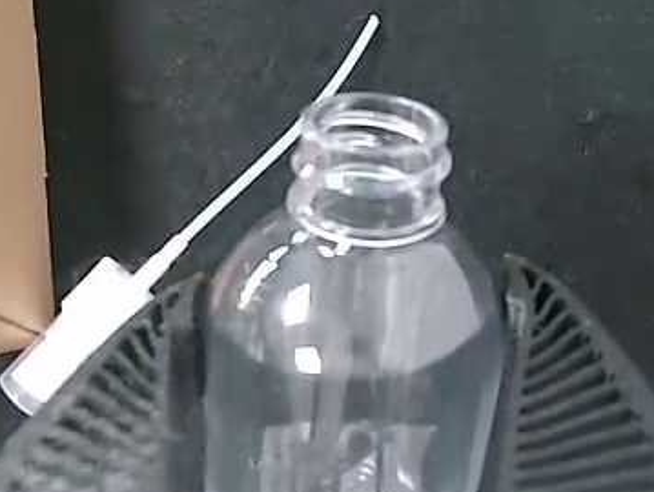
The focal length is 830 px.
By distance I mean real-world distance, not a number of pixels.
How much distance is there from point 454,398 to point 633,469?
28mm

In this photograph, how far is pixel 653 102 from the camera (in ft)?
0.753

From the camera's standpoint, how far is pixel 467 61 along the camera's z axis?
0.242m

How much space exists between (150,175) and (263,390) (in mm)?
148

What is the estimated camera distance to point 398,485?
11.3 centimetres

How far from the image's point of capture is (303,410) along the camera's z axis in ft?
0.359

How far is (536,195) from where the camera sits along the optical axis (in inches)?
8.93

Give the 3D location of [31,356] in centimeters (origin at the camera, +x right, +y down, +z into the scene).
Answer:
(-7.6, 2.8, 22.1)

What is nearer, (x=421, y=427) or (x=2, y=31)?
(x=421, y=427)

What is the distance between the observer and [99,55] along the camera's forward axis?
261 mm

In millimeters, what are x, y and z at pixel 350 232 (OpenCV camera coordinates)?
(3, -2, 110)

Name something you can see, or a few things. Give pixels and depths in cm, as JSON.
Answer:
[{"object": "open-necked bottle", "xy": [354, 399], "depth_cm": 10.8}]

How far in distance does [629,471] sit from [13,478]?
65 mm

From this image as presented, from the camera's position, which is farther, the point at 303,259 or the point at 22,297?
the point at 22,297

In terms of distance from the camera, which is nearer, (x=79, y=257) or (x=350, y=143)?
(x=350, y=143)

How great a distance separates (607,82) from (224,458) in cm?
17.0

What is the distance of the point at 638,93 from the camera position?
0.757 feet

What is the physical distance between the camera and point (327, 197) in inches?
4.31
